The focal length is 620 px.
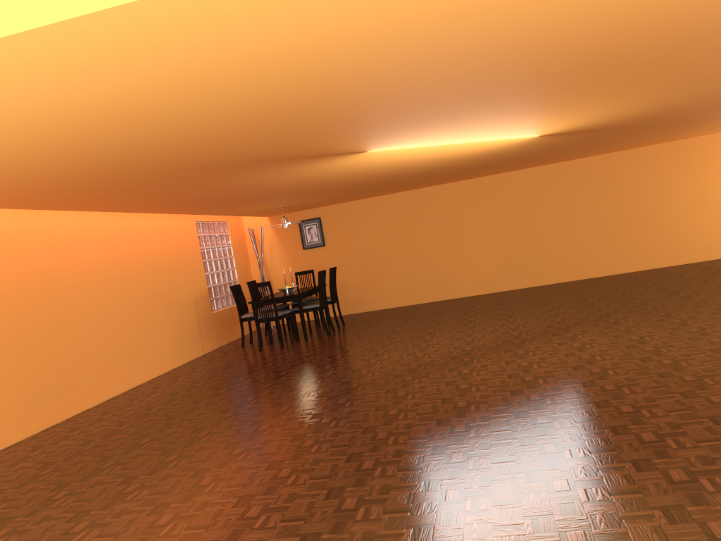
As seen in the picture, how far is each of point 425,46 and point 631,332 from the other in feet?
11.3

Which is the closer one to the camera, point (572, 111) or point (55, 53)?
point (55, 53)

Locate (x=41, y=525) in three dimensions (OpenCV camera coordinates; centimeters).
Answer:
(-149, 119, 292)

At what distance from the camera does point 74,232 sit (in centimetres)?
580

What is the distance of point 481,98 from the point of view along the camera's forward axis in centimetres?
344

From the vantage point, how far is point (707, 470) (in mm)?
2305

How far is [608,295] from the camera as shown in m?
7.03

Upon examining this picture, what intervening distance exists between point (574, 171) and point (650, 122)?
3028 millimetres

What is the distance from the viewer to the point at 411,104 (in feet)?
10.7

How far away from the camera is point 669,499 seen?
7.00 ft

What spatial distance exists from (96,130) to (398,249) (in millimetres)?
7011

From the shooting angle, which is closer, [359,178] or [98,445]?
[98,445]

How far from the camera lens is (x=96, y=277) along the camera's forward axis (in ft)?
19.7

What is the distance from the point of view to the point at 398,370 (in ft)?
16.3

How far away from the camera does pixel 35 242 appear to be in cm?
528

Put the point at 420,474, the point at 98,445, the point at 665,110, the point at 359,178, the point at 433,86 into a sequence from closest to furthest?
the point at 420,474 < the point at 433,86 < the point at 98,445 < the point at 665,110 < the point at 359,178

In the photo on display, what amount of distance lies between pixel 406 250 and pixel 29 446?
604cm

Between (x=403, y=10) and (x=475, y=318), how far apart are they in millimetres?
5414

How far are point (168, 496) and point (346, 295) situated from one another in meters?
6.77

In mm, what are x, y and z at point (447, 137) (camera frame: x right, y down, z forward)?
(645, -990, 4633)

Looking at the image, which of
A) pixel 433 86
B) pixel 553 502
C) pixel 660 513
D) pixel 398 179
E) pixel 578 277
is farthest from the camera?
pixel 578 277

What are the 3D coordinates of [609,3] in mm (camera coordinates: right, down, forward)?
(862, -925, 2161)

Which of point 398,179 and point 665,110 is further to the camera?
point 398,179
